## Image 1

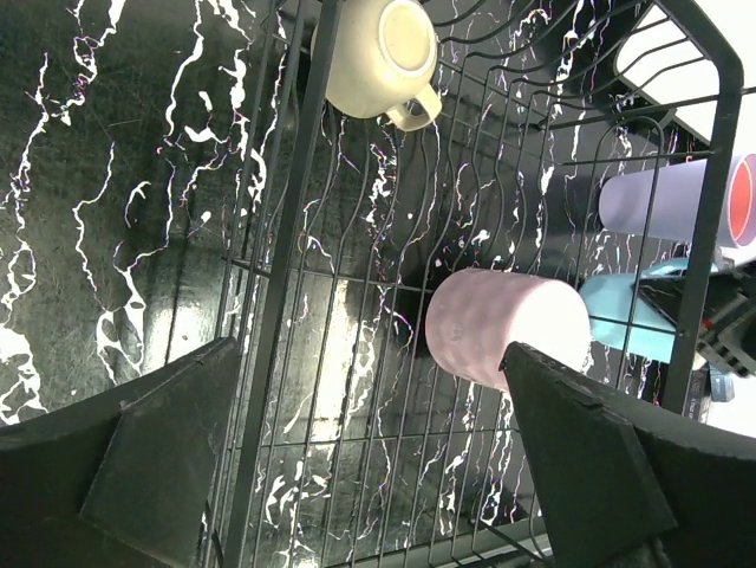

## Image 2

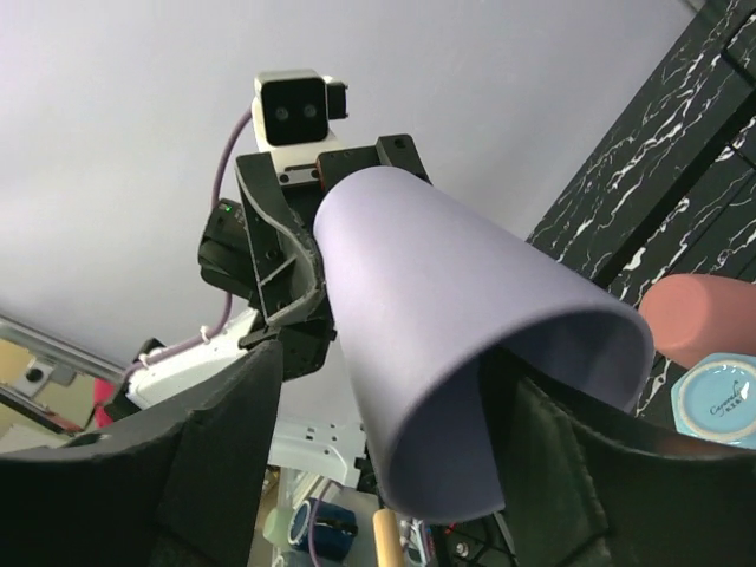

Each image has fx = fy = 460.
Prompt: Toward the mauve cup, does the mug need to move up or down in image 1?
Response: Down.

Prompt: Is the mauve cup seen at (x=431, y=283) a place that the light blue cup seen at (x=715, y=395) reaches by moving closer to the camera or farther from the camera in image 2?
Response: Closer.

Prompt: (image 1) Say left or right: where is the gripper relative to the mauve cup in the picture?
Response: Left.

